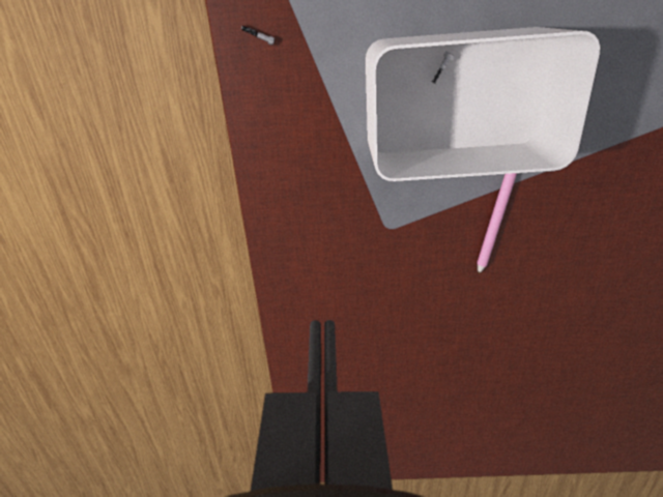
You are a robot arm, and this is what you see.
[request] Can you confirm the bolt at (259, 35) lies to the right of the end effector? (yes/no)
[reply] No
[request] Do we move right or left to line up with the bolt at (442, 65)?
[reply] To line up with the bolt at (442, 65), the gripper must shift right.
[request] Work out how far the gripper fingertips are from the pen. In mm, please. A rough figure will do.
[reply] Distance from the fingertips to the pen: 359 millimeters.
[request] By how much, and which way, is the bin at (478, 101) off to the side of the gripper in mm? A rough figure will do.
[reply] Compared with the fingertips, the bin sits off to the side by 148 millimeters right.
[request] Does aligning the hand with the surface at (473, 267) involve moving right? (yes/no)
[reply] Yes
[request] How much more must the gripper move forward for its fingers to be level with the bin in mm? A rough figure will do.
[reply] For the fingertips to be even with the bin, the arm must advance 299 millimeters.
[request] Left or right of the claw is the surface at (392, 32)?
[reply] With the gripper as reference, the surface at (392, 32) sits to the right.
